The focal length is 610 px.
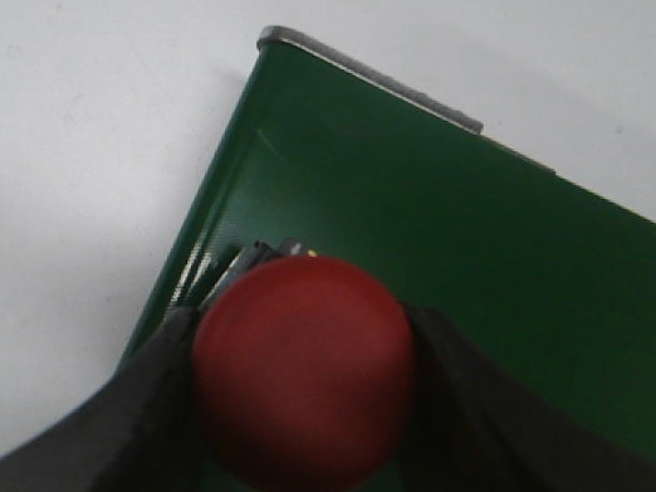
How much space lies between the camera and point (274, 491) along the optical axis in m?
0.11

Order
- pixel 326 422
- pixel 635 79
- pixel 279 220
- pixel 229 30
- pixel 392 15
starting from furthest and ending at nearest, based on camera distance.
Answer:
1. pixel 635 79
2. pixel 392 15
3. pixel 229 30
4. pixel 279 220
5. pixel 326 422

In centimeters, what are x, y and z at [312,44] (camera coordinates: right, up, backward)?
(-0.5, 6.6, -19.9)

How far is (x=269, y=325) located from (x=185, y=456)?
0.98 inches

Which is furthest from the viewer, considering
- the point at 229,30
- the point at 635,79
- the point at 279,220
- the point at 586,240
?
the point at 635,79

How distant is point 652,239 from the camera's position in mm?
230

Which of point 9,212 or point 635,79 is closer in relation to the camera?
point 9,212

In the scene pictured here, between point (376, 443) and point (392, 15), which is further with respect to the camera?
point (392, 15)

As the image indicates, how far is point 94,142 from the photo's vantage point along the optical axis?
0.24 m

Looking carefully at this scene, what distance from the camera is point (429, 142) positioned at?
0.684ft

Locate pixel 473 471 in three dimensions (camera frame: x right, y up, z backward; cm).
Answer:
(1.9, -3.0, -8.6)

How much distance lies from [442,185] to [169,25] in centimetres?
13.7

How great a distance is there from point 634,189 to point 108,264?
0.25m

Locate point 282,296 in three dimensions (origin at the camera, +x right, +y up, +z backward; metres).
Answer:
(-0.008, -0.009, -0.109)

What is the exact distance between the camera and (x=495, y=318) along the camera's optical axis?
0.21 meters

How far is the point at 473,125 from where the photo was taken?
214 millimetres

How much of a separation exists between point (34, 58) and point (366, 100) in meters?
0.14

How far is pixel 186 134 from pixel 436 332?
17.6 cm

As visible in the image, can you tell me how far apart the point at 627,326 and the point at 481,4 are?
0.542ft

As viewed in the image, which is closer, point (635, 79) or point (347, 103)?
point (347, 103)

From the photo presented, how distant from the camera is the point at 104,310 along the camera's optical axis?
24.4 cm

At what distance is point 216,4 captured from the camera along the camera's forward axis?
262 mm

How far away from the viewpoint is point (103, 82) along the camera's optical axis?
24.7 cm
